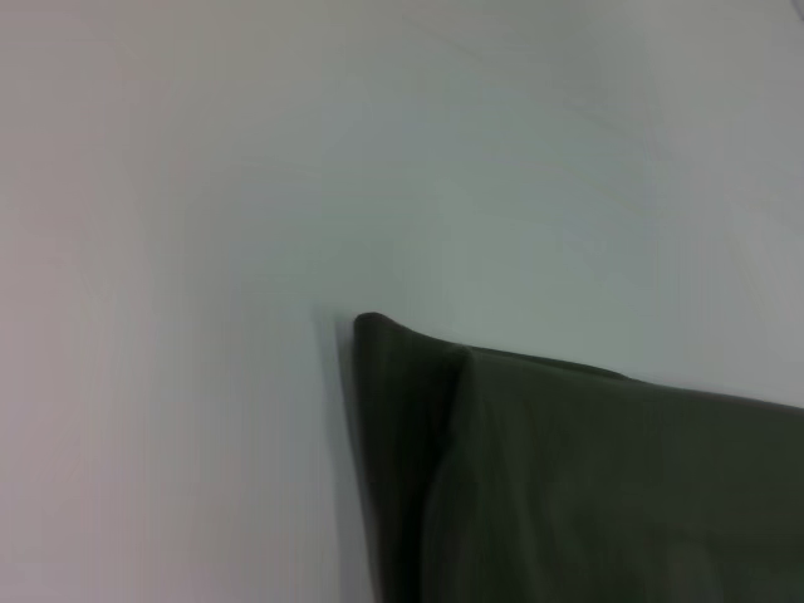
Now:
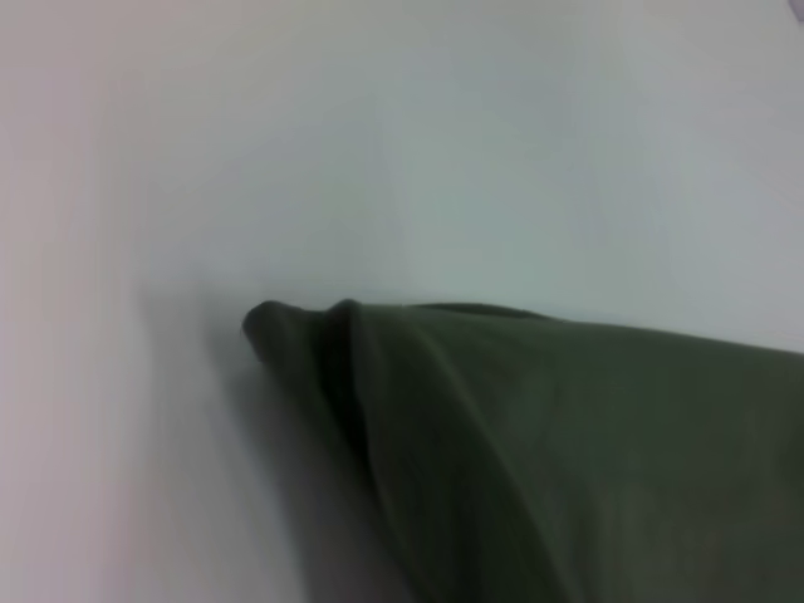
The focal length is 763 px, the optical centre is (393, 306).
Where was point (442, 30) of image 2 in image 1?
[524, 113]
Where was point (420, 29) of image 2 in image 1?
[505, 112]
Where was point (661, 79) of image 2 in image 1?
[720, 160]
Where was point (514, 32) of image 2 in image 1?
[586, 114]
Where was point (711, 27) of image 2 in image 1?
[767, 111]
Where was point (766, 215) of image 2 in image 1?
out of view
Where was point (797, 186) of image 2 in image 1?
out of view
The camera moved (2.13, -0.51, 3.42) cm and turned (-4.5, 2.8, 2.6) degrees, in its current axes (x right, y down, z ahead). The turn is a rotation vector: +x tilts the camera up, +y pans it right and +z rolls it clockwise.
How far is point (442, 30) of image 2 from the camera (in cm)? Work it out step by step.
Match in image 1: (524, 113)
Lens distortion: small
Corrected for the turn = (524, 113) rotated by (4.5, -2.8, -2.6) degrees = (478, 44)
Disparity in x = 478 − 442 = 36 px
Pixels from centre = 478 − 393 = 85 px
Depth = (focal length × move right − pixels from centre × move ahead) ÷ disparity = (763 × 2.13 − 85 × 3.42) ÷ 36 = (1625.19 − 290.7) ÷ 36 = 1334.49 ÷ 36 = 37.1 cm
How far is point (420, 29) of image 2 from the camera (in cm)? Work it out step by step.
Match in image 1: (505, 112)
Lens distortion: small
Corrected for the turn = (505, 112) rotated by (4.5, -2.8, -2.6) degrees = (459, 44)
Disparity in x = 459 − 420 = 39 px
Pixels from centre = 459 − 393 = 66 px
Depth = (focal length × move right − pixels from centre × move ahead) ÷ disparity = (763 × 2.13 − 66 × 3.42) ÷ 39 = (1625.19 − 225.72) ÷ 39 = 1399.47 ÷ 39 = 35.9 cm
